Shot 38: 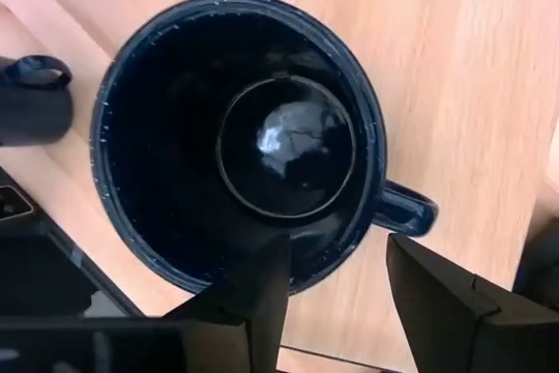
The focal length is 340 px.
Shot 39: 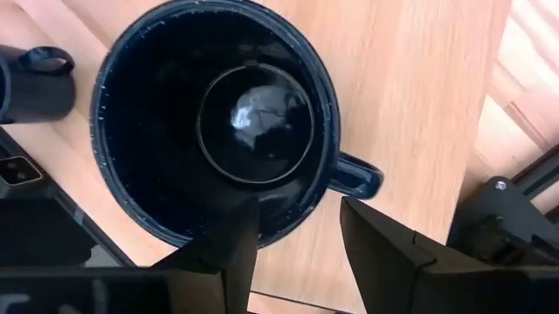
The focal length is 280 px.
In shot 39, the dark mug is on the left.
